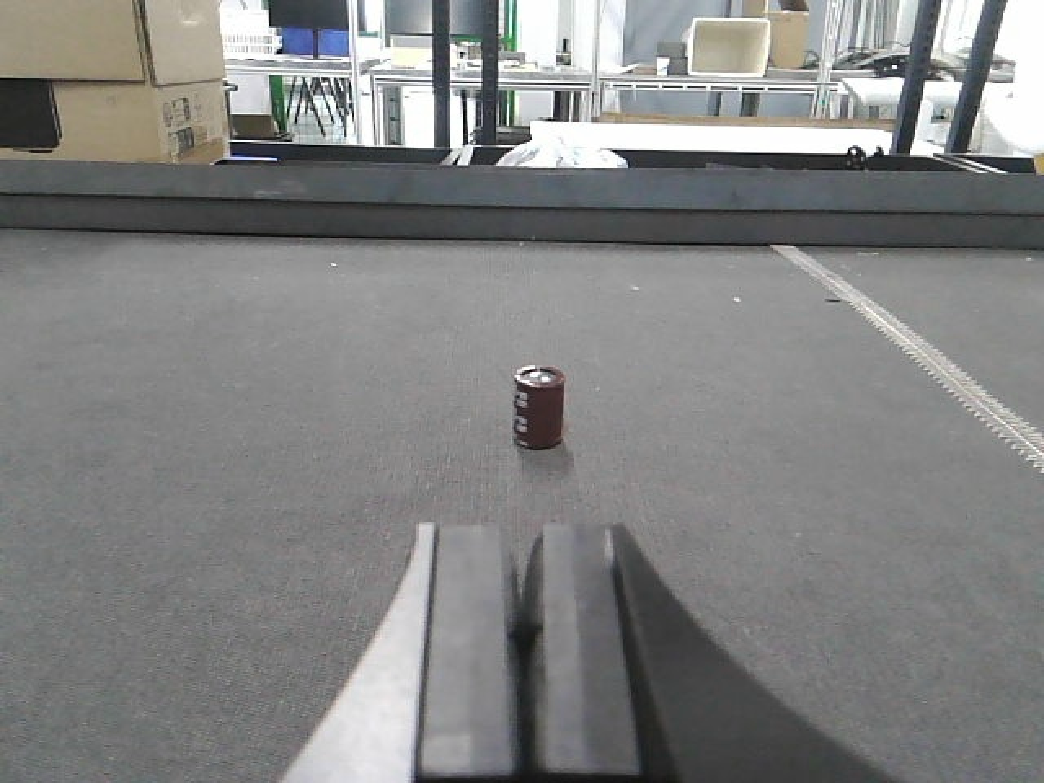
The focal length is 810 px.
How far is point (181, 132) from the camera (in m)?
0.998
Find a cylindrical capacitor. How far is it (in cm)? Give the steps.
Pixel: (539, 384)
Edges: (539, 366), (539, 447)
Apparent span = 447 - 366 = 81 px
True span ≈ 4.9 cm
Distance from the camera = focal length · true span / apparent span = 810 · 4.9 / 81 = 49.0 cm
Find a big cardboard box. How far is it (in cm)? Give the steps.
Pixel: (115, 121)
Edges: (114, 82), (114, 160)
Apparent span = 160 - 82 = 78 px
True span ≈ 8.7 cm
Distance from the camera = focal length · true span / apparent span = 810 · 8.7 / 78 = 90.3 cm
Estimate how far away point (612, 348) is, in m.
0.632
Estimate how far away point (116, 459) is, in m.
0.461
